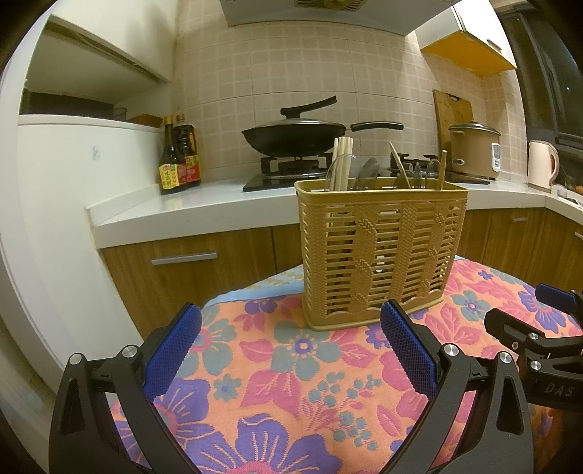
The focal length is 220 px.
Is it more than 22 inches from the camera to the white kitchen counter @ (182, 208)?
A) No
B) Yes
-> A) No
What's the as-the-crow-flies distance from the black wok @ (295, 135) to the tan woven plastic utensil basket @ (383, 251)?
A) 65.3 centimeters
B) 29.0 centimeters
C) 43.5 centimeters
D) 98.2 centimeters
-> C) 43.5 centimeters
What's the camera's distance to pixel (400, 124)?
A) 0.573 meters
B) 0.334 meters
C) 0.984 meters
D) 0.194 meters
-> A) 0.573 meters
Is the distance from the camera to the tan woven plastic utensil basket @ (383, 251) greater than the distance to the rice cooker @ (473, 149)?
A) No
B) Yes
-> A) No
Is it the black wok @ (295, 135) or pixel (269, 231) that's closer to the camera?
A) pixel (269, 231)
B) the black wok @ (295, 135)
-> A) pixel (269, 231)
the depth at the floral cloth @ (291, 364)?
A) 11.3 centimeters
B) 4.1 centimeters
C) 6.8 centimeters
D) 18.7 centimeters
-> D) 18.7 centimeters
